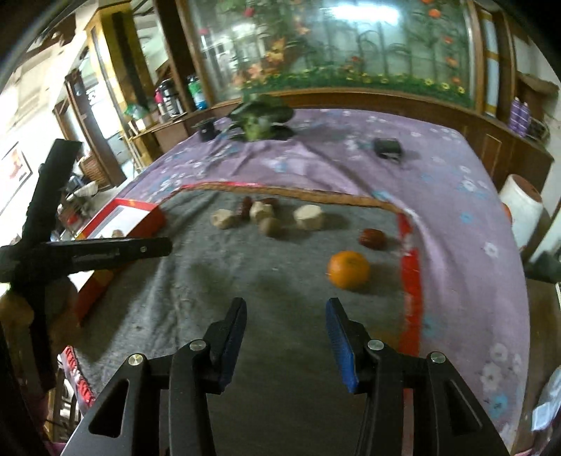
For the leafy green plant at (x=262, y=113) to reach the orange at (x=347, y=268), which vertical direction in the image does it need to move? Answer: Down
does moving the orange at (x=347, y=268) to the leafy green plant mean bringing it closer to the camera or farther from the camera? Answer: Farther
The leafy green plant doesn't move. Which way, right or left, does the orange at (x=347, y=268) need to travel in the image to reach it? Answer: Left
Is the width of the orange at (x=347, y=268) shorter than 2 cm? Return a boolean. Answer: False
